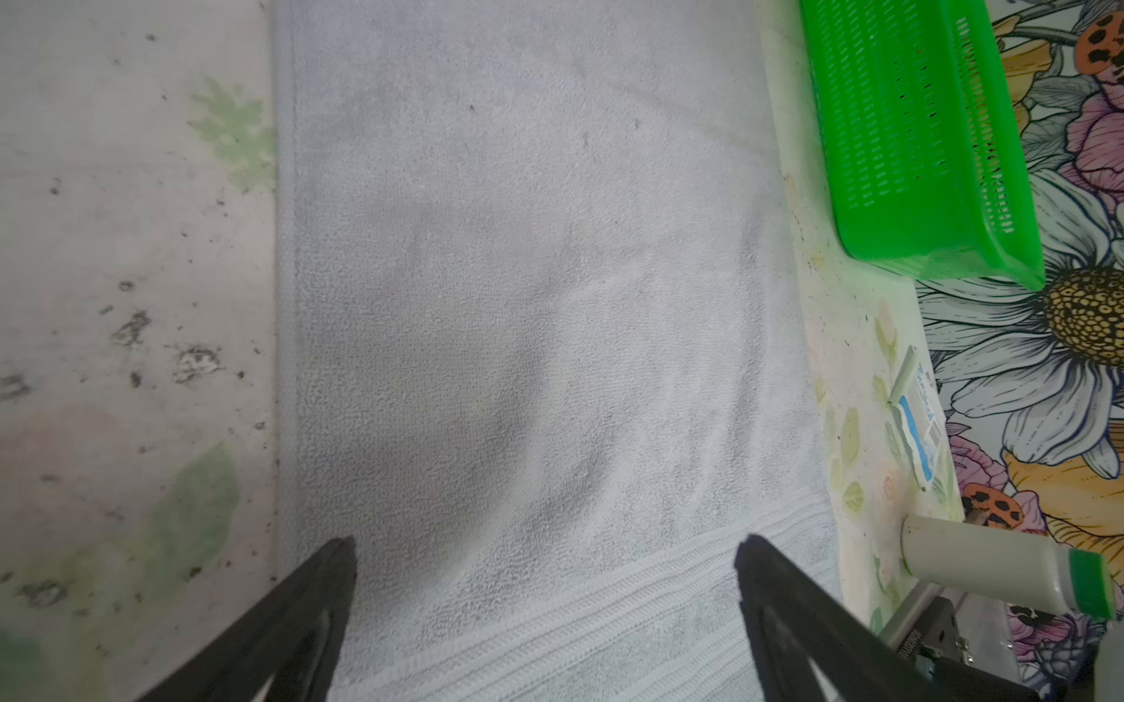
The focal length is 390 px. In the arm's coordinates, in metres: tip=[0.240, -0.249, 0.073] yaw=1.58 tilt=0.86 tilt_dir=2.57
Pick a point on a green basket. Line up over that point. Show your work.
Green basket: at (911, 153)
Spot straight below the gripper: (454, 520)
Error right in the picture ≈ 0.327 m
Error up in the picture ≈ 0.222 m
Picture right, in the arm's axes = (cos(yaw), sin(yaw)) = (cos(1.58), sin(1.58)) = (-0.009, 1.000)
Picture up, in the arm's axes = (-sin(yaw), cos(yaw)) = (-1.000, -0.009)
Move = error right × picture right + error up × picture up = 0.327 × (-0.009, 1.000) + 0.222 × (-1.000, -0.009) = (-0.225, 0.325) m
New position = tip + move = (0.240, -0.249) + (-0.225, 0.325) = (0.015, 0.076) m
Length of the move = √((-0.225)² + 0.325²) = 0.395 m
Lined up before the move (within 0.02 m)? 0.395 ≥ 0.02, so no
